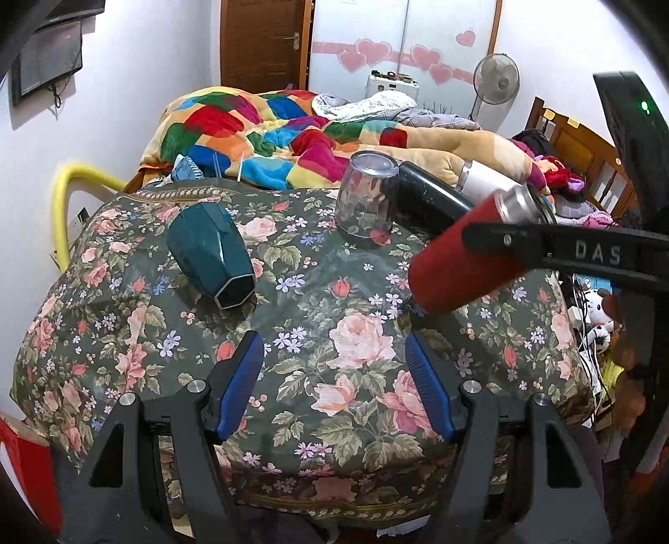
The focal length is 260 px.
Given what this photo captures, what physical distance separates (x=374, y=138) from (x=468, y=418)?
2.578 ft

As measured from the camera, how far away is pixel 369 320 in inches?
9.16

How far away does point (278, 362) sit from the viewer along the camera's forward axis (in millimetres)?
203

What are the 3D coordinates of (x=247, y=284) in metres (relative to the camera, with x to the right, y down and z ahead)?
(-0.076, 0.013, 0.217)

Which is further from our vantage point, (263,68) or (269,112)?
(263,68)

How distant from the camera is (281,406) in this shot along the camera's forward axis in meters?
0.179

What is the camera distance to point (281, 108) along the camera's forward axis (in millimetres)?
816

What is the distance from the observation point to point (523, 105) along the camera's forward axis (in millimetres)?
1185

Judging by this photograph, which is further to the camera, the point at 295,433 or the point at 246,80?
the point at 246,80

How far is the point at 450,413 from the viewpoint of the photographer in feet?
0.210

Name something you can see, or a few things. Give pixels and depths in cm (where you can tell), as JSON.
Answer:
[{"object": "teal faceted cup", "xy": [211, 255], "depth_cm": 19.5}, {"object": "flowered cloth", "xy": [335, 356], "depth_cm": 21.0}, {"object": "clear glass", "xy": [368, 195]}]

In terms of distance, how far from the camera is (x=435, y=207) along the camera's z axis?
281 mm

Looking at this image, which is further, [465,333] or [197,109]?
[197,109]

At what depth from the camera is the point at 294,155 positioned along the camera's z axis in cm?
65.2

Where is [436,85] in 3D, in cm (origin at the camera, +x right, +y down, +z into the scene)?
(85.2, -154.6, 162.9)

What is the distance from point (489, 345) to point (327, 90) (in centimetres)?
216.1

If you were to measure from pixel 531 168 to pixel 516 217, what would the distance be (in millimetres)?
754

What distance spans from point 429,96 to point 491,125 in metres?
0.582
